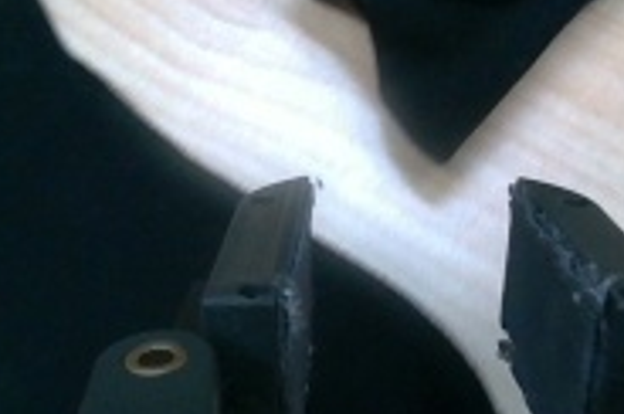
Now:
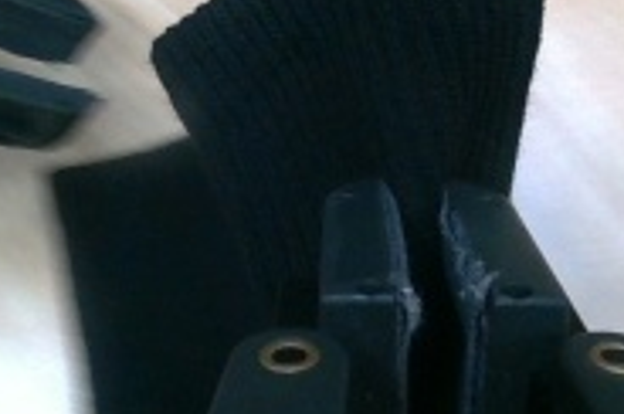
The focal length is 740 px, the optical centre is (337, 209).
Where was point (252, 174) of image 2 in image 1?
moved
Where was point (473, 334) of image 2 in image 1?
on the gripper
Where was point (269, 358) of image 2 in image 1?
on the gripper
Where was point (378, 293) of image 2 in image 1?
on the gripper
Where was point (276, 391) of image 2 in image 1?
on the gripper
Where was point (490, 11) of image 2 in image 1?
moved
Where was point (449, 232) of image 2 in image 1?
on the gripper
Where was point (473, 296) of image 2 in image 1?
on the gripper
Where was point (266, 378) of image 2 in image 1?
on the gripper
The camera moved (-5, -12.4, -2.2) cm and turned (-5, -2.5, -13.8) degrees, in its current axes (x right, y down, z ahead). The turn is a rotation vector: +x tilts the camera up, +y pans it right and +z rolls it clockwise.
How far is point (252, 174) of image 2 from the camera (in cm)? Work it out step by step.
Same point in image 1: it moved, so can't triangulate
Depth by eye: about 11.4 cm
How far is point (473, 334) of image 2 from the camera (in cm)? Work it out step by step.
Same point in image 1: it moves with the camera, so can't triangulate
Depth by eye: about 7.8 cm
